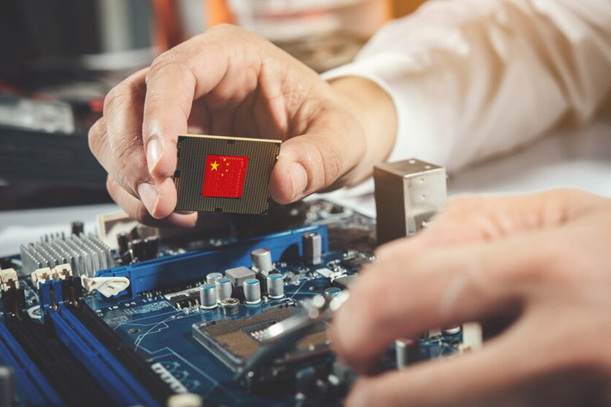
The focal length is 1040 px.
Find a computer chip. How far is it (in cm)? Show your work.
Pixel: (225, 174)
Opposite edges: (174, 175), (271, 171)
Apparent span = sqrt((271 - 174)^2 + (175 - 171)^2) = 97 px
Real span ≈ 3.6 cm
Depth = focal length * real span / apparent span = 1040 * 3.6 / 97 = 38.6 cm
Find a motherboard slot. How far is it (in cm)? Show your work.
Pixel: (212, 260)
Opposite edges: (98, 275), (327, 234)
Apparent span = sqrt((327 - 98)^2 + (275 - 234)^2) = 233 px
Real span ≈ 9.1 cm
Depth = focal length * real span / apparent span = 1040 * 9.1 / 233 = 40.6 cm
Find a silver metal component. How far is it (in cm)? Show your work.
Pixel: (67, 253)
Opposite edges: (21, 254), (111, 254)
Apparent span = 111 - 21 = 90 px
Real span ≈ 3.6 cm
Depth = focal length * real span / apparent span = 1040 * 3.6 / 90 = 41.6 cm
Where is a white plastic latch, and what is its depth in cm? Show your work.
Pixel: (105, 285)
Opposite edges: (81, 283), (128, 286)
Apparent span = sqrt((128 - 81)^2 + (286 - 283)^2) = 47 px
Real span ≈ 1.8 cm
Depth = focal length * real span / apparent span = 1040 * 1.8 / 47 = 39.8 cm
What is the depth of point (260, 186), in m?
0.389
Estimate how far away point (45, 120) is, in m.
0.571
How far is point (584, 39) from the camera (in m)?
0.589
